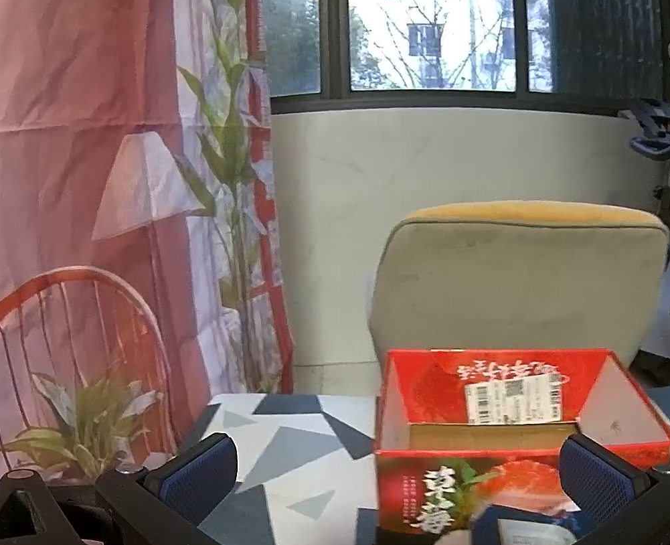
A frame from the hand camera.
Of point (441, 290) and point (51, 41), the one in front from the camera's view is point (51, 41).
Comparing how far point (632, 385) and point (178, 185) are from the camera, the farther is point (178, 185).
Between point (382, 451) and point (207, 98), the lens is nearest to point (382, 451).
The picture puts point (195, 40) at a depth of 71.5 centimetres.
